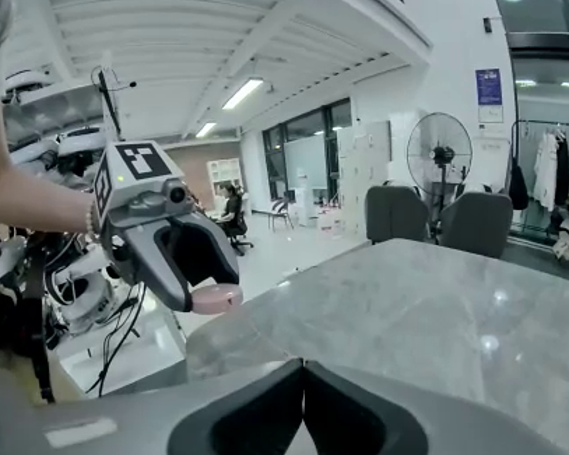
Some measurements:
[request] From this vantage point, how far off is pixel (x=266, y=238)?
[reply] Its depth is about 4.158 metres.
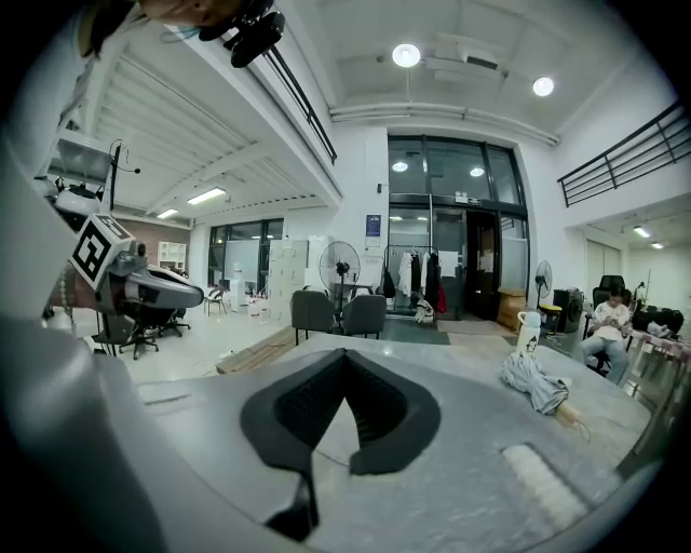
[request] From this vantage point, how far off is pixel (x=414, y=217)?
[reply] Its depth is about 3.317 metres.
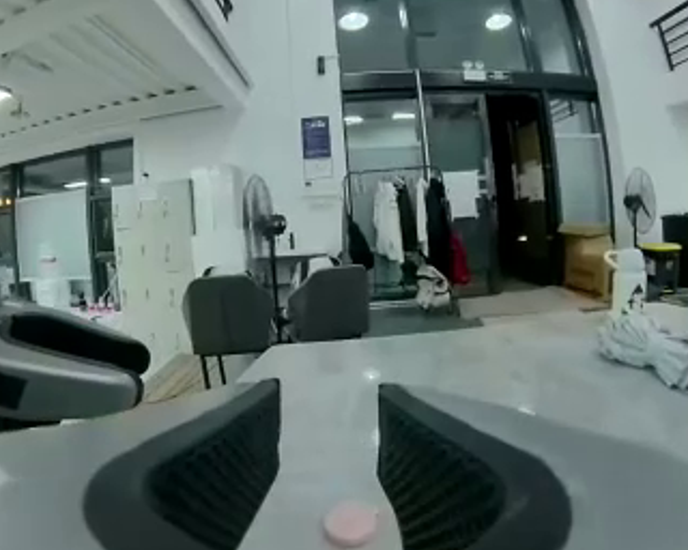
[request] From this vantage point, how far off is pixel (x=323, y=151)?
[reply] Its depth is about 3.176 metres.
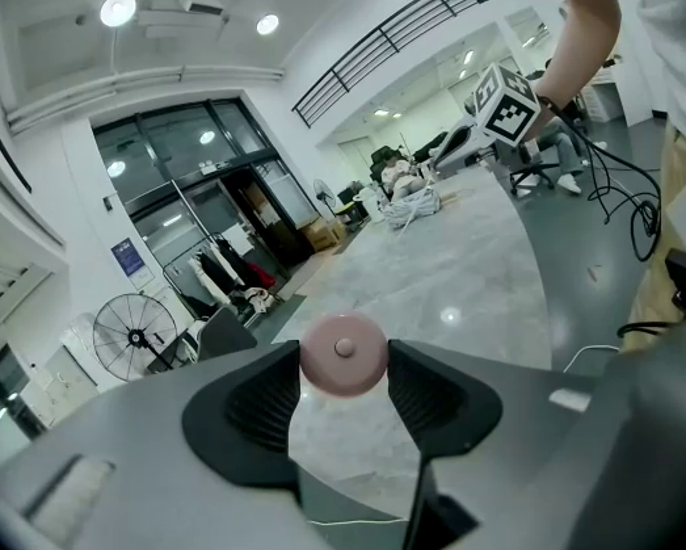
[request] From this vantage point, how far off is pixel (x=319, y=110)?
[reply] Its depth is about 4.148 metres.
